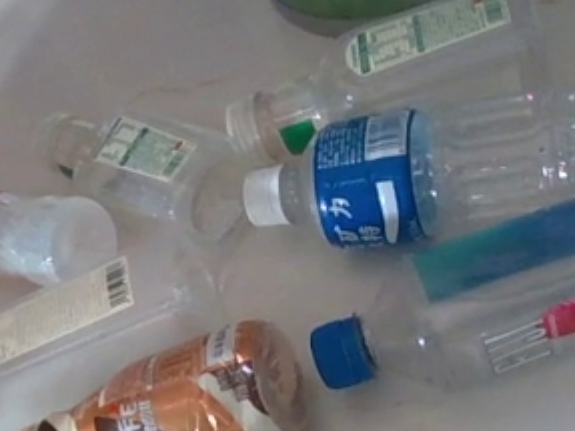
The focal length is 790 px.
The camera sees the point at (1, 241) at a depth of 45.4 centimeters.
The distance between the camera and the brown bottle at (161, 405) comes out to 34.4 centimeters.
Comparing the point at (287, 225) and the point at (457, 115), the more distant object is the point at (287, 225).
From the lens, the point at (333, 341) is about 35.6 centimeters away.
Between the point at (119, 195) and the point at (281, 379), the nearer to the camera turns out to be the point at (281, 379).
